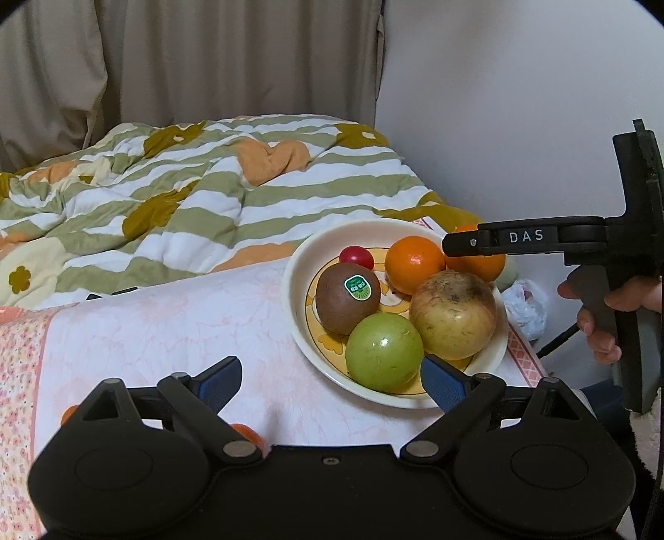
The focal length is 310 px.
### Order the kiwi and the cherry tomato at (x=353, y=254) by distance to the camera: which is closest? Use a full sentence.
Between the kiwi and the cherry tomato at (x=353, y=254), the one closer to the camera is the kiwi.

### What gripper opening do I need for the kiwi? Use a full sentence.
The estimated width of the kiwi is 5.0 cm.

